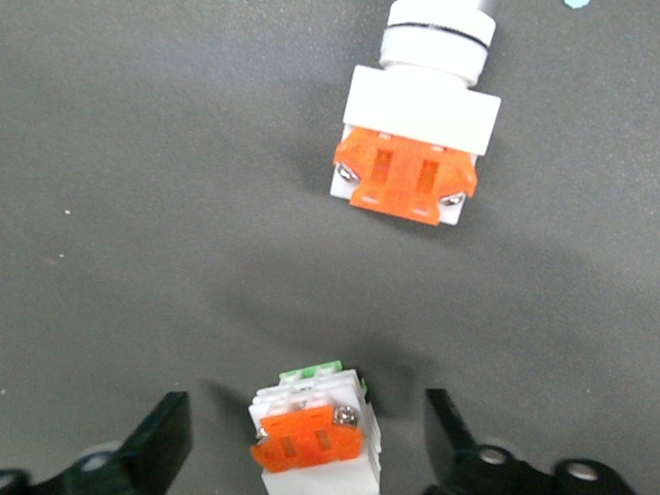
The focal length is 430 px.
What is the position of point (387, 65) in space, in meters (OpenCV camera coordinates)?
(0.015, -0.048, 0.114)

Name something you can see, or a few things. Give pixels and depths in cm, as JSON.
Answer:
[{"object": "white button", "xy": [313, 445], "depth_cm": 13.3}]

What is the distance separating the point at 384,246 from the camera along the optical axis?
14.4 cm

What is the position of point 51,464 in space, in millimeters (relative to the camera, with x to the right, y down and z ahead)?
(-121, 94, 185)

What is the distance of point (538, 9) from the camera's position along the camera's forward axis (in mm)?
123

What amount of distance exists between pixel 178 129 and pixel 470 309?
4.52 inches

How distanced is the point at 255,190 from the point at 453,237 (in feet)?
0.221

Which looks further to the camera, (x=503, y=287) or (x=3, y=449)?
(x=3, y=449)

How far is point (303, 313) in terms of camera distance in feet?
0.505

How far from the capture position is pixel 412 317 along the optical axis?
149 millimetres

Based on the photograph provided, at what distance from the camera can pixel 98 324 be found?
16.5 cm

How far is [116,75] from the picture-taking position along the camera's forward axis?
142mm

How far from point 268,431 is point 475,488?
2.61 inches

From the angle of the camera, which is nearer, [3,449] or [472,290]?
[472,290]

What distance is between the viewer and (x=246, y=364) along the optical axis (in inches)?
6.37

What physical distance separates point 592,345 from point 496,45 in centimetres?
10.3

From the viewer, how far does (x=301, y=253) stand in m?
0.149

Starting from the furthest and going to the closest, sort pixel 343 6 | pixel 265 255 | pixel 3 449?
pixel 3 449 > pixel 265 255 > pixel 343 6
